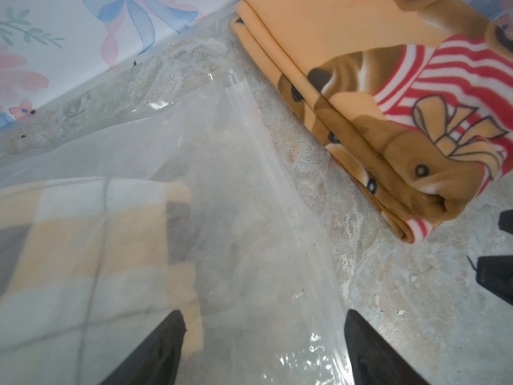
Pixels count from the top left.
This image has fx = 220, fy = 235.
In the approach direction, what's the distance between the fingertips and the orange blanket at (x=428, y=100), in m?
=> 0.242 m
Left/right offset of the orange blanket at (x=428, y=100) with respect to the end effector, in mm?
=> right by 215 mm
